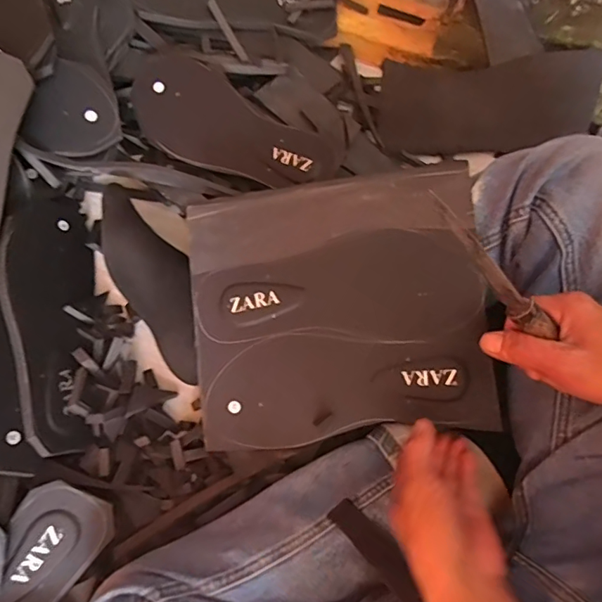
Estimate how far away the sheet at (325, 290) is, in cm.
43.6
